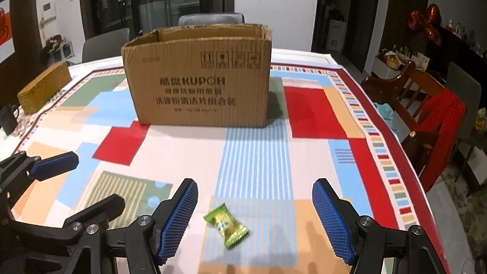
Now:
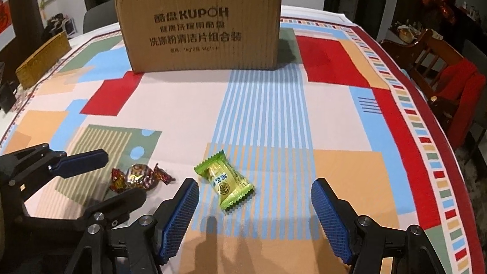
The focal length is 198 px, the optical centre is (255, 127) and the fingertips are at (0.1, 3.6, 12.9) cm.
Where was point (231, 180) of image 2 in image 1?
[231, 226]
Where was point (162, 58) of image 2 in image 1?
[166, 115]
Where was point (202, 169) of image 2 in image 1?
[210, 218]
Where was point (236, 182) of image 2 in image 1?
[235, 226]
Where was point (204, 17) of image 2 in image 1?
[203, 84]
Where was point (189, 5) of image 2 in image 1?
[191, 73]
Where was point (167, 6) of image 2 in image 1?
[171, 71]
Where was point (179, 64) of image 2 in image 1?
[182, 120]
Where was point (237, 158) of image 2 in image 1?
[235, 208]
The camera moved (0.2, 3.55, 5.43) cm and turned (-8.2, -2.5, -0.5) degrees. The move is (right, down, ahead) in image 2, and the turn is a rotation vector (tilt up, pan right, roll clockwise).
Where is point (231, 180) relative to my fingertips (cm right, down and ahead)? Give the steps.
Match in image 1: (231, 226)
Lens distortion: too large to triangulate
Estimated depth: about 15.1 cm
Right of the camera: about -1.9 cm
Down from the camera: about 4.2 cm
From the fingertips = (right, down, depth) - fingertips = (-1.9, 4.2, 15.1) - (0.1, 3.6, 12.9) = (-2.0, 0.6, 2.2) cm
Between the fingers? no
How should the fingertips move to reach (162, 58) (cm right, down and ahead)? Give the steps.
Match in image 1: (166, 115)
Lens distortion: too large to triangulate
Estimated depth: about 25.6 cm
Right of the camera: about -13.7 cm
Down from the camera: about -10.1 cm
From the fingertips = (right, down, depth) - fingertips = (-13.7, -10.1, 25.6) - (0.1, 3.6, 12.9) = (-13.8, -13.7, 12.7) cm
Between the fingers? no
